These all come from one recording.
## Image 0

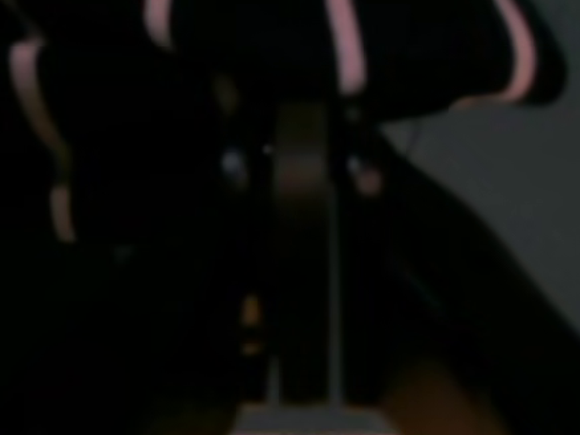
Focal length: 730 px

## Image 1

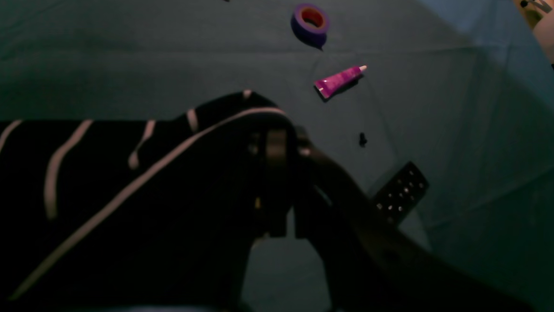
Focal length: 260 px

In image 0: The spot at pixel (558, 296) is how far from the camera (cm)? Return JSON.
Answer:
{"estimate_cm": 21.9}
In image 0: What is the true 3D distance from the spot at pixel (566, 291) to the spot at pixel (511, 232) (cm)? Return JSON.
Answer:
{"estimate_cm": 2.5}
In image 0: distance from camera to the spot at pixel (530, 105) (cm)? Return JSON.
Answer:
{"estimate_cm": 21.3}
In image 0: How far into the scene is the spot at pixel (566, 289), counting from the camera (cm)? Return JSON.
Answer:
{"estimate_cm": 21.9}
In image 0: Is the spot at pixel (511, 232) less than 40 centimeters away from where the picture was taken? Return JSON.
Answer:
{"estimate": true}
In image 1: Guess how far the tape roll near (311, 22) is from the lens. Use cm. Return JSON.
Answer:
{"estimate_cm": 34.7}
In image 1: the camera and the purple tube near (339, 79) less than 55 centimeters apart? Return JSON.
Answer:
{"estimate": true}
